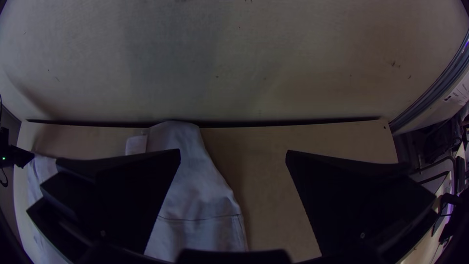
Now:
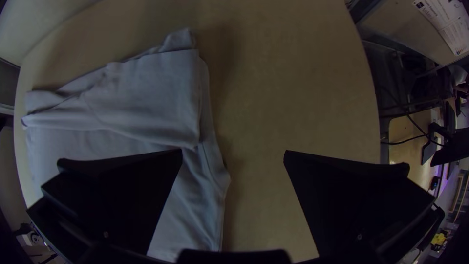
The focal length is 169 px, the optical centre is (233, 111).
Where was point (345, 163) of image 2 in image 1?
on the gripper
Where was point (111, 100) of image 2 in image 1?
out of view
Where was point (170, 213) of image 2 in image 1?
out of view
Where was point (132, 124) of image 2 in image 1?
out of view
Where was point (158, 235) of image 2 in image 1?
out of view
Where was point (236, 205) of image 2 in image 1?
out of view
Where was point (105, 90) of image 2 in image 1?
out of view
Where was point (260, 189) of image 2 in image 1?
out of view
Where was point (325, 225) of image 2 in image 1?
on the gripper
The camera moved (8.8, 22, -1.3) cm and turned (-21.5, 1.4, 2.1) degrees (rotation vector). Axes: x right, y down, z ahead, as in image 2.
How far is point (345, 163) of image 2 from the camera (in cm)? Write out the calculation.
Match in image 1: it moves with the camera, so can't triangulate
Depth by eye ≈ 5.9 cm
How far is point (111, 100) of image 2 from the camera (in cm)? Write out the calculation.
Match in image 1: out of view, so can't triangulate
Depth by eye ≈ 19.7 cm
